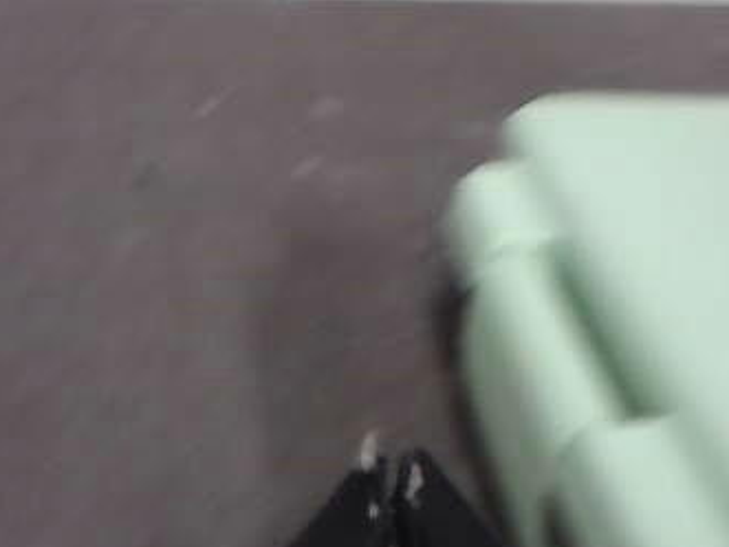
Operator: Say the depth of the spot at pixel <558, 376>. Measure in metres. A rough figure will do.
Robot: The depth is 0.25 metres.
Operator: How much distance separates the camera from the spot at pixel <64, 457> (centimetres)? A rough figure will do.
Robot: I'd say 31 centimetres.
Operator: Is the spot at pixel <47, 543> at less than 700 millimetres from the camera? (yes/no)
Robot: Yes.
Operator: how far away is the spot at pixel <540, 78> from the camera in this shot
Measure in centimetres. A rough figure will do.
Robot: I'd say 60 centimetres.
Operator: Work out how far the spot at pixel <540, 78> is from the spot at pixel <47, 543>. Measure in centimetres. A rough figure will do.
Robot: It's about 41 centimetres.
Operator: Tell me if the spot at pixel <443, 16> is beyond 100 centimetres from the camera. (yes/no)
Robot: No.
